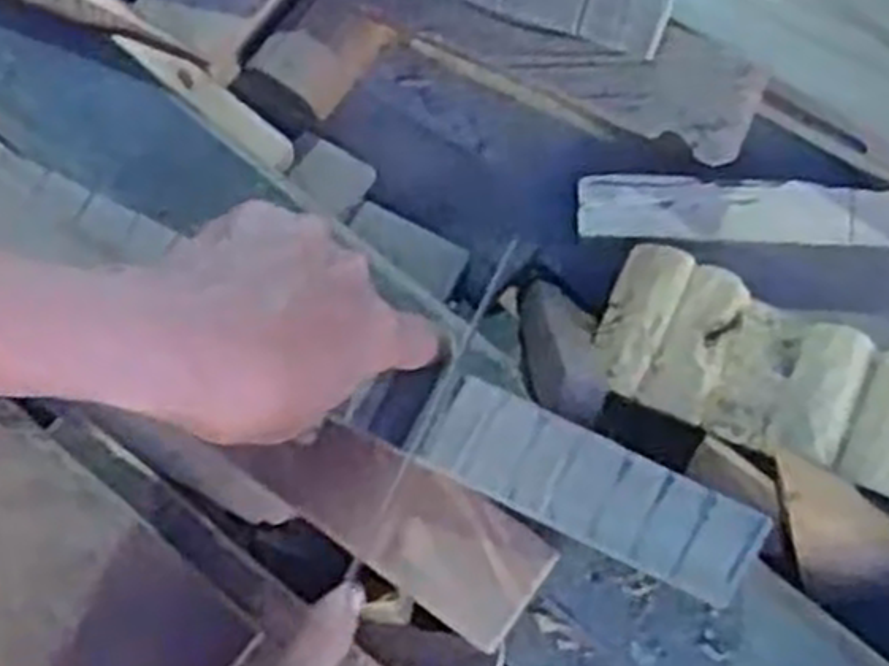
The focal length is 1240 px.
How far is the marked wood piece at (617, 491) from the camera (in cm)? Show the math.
Endpoints: (438, 417), (747, 568)
True span: about 13.4 cm
Span in pixels = sqrt((747 - 438)^2 + (568 - 417)^2) = 344 px
Depth = focal length * true span / span in pixels = 1240 * 13.4 / 344 = 48.3 cm
